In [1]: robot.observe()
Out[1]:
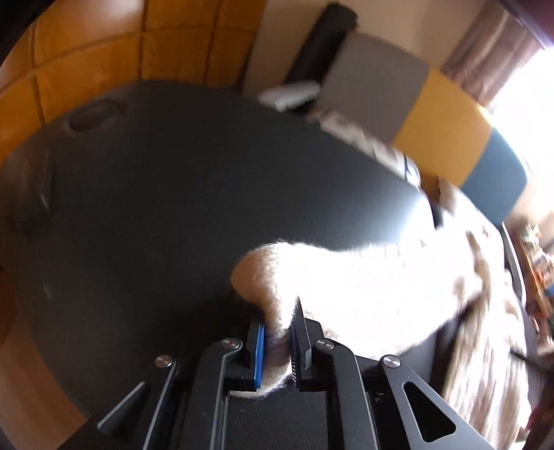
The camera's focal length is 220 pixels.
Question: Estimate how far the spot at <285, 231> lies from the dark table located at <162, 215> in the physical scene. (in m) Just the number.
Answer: 0.122

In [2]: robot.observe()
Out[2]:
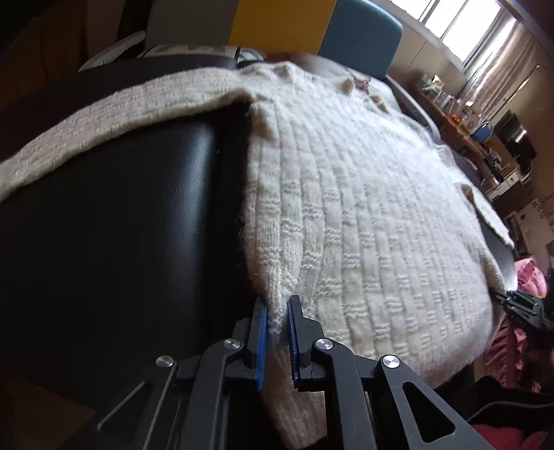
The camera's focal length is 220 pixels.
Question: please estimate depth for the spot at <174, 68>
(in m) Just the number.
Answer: 0.291

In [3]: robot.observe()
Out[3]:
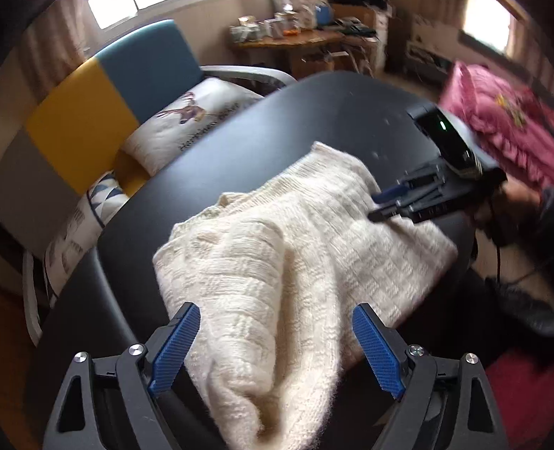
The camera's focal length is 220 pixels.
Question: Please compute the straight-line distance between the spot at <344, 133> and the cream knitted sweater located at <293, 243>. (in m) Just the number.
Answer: 0.282

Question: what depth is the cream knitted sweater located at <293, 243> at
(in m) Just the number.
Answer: 0.234

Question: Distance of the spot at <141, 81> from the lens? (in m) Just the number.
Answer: 0.608

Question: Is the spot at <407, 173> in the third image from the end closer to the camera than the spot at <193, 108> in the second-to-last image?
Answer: no

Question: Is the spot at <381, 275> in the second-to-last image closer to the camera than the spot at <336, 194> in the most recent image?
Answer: yes

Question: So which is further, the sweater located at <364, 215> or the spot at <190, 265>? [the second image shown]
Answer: sweater located at <364, 215>

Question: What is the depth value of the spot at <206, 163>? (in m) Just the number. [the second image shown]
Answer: 0.176

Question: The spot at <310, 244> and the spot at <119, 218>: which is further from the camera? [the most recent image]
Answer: spot at <119, 218>

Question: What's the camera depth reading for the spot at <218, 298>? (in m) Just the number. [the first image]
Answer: 0.156

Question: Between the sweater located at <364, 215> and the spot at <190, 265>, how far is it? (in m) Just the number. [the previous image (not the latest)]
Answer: 0.144

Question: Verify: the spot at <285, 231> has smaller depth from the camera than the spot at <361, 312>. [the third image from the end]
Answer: no

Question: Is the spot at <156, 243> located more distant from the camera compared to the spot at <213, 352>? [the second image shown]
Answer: yes

